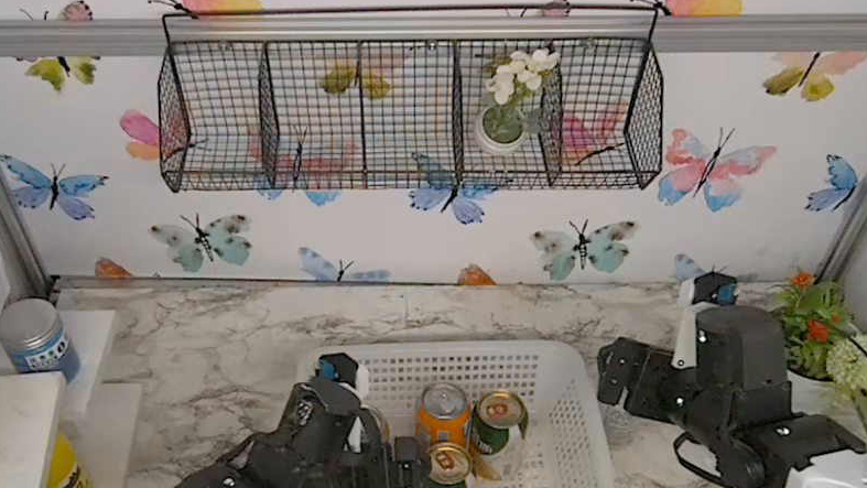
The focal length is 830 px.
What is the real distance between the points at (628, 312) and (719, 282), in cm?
44.0
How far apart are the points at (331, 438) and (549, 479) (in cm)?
44.6
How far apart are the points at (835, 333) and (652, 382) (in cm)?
33.5
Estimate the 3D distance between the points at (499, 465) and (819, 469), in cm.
43.8
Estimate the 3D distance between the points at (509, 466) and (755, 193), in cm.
52.6
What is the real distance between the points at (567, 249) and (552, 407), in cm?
28.6
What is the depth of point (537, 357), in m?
1.03
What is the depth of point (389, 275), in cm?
126.0
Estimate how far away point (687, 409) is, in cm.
73.2
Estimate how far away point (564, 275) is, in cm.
124.1
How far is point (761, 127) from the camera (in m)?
1.07
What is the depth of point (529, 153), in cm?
101.2
